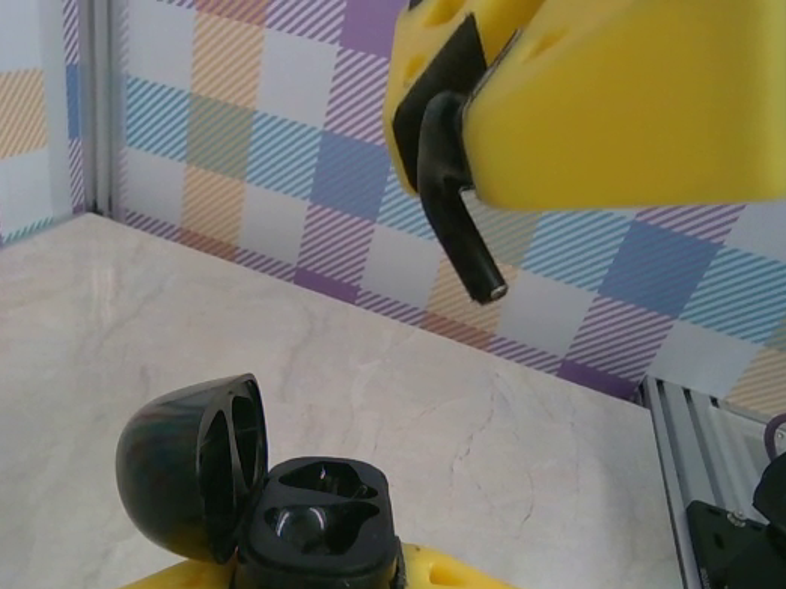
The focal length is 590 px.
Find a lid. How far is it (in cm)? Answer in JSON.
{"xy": [190, 458], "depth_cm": 6.8}
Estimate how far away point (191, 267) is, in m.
0.695
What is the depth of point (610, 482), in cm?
51.1
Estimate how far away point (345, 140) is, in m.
0.682
